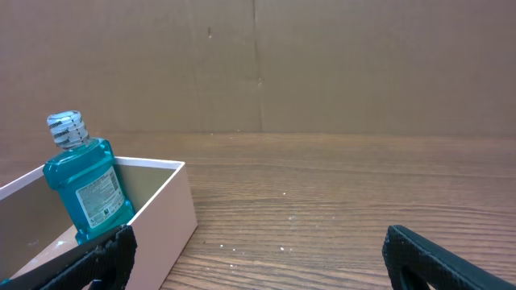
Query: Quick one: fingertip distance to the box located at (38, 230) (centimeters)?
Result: 37.0 cm
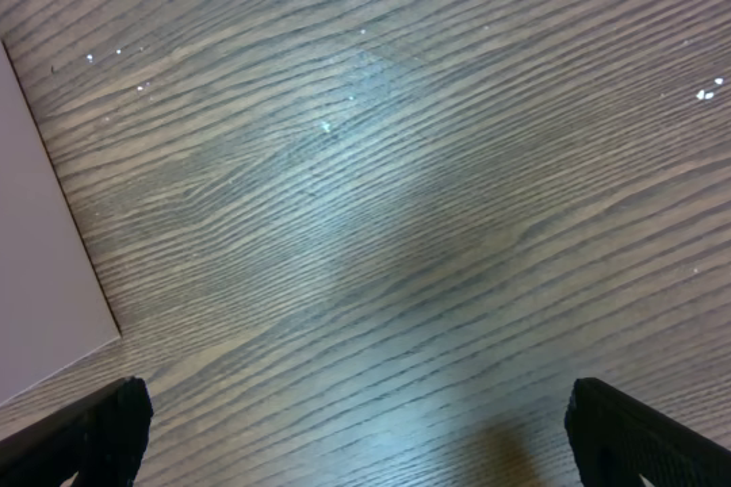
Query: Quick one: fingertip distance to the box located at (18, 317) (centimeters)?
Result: 18.7 cm
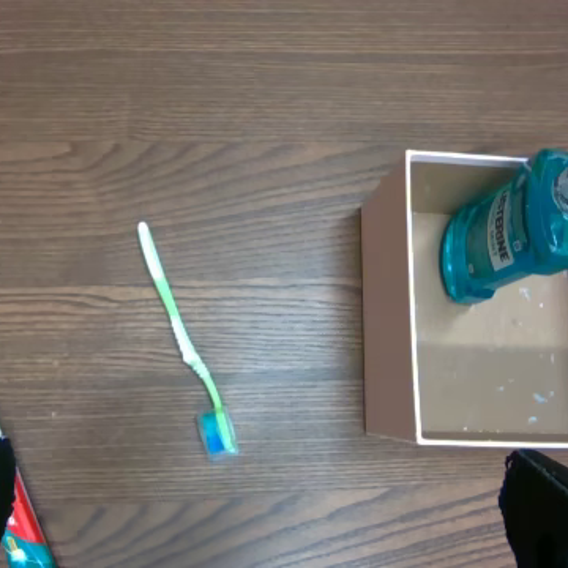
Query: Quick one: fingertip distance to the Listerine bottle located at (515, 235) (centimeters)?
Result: 27.9 cm
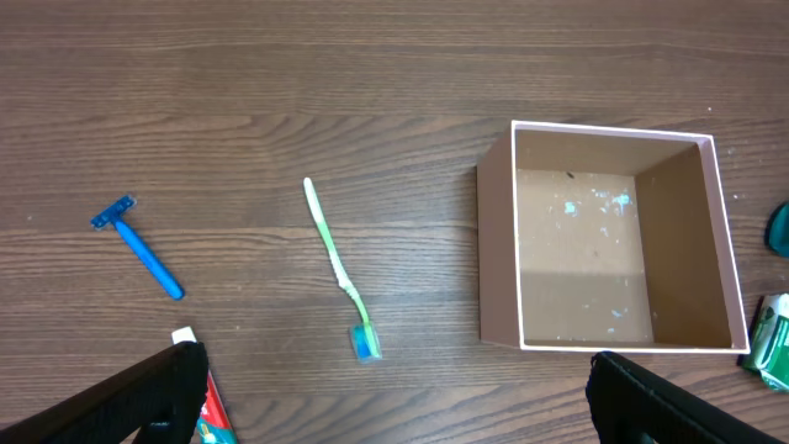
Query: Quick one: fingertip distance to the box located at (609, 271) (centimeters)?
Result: 39.5 cm
